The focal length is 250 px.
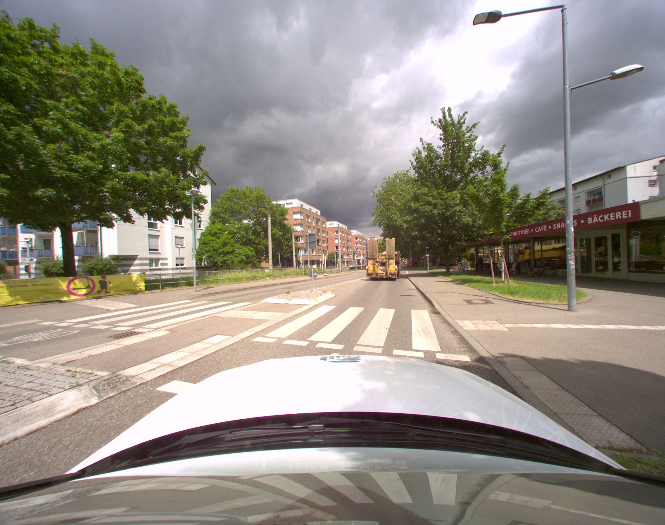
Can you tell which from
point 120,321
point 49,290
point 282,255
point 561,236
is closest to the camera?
point 120,321

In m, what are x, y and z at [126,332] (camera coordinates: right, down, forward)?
(-5.18, 1.72, 6.11)

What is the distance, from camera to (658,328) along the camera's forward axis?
494 centimetres

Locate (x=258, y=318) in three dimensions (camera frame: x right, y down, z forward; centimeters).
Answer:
(-221, 160, 698)

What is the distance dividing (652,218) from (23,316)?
22.4 meters

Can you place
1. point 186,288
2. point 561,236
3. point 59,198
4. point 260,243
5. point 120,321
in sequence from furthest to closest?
1. point 260,243
2. point 561,236
3. point 186,288
4. point 59,198
5. point 120,321

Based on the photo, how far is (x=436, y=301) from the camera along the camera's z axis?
29.1 feet

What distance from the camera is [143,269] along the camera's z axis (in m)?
28.3

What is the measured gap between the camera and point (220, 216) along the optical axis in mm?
35250

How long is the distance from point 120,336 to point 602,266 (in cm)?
2445

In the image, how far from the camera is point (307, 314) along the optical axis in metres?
7.52

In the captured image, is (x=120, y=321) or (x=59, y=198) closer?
(x=120, y=321)

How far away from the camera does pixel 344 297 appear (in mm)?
10936

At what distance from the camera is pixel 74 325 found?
22.3ft

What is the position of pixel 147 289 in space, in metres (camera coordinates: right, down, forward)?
(-10.23, 1.49, 13.40)

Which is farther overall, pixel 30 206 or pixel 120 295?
pixel 120 295

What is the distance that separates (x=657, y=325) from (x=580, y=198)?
226ft

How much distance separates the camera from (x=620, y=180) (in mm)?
45051

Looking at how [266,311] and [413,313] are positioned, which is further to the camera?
[266,311]

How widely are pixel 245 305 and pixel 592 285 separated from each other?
15.8 metres

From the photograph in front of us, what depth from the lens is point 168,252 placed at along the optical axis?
3123 centimetres

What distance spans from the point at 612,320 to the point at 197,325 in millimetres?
9759

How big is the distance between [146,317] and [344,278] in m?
18.8
